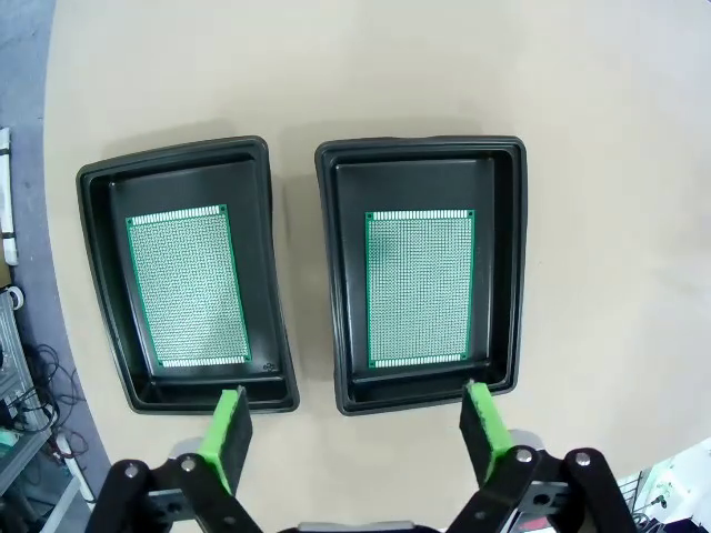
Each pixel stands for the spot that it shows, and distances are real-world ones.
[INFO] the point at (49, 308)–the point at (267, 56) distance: 56 inches
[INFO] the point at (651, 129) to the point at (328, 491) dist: 18 inches
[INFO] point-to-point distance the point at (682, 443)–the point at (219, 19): 28 inches
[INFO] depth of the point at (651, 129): 11 inches
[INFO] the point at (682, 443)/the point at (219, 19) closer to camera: the point at (219, 19)
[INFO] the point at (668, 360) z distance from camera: 13 inches
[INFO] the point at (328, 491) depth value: 13 inches
